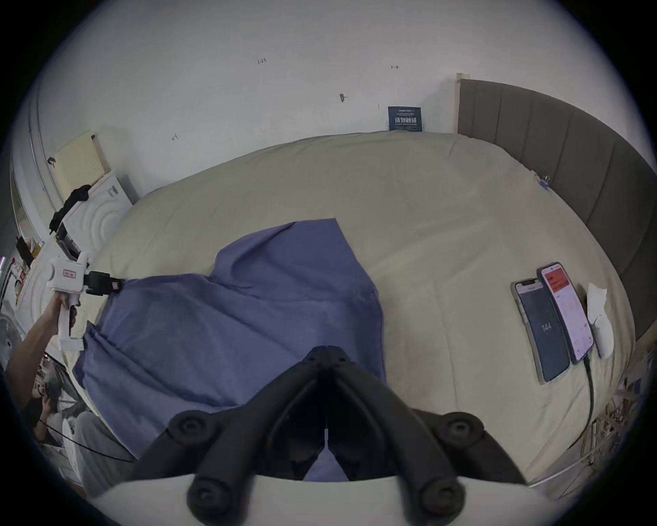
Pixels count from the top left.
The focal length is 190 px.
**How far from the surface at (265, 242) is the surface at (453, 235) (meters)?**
0.28

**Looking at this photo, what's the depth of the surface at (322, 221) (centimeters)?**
28

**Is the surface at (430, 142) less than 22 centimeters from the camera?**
No.

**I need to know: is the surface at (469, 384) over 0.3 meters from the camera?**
No.

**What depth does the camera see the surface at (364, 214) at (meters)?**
0.31

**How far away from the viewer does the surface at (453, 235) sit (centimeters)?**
25

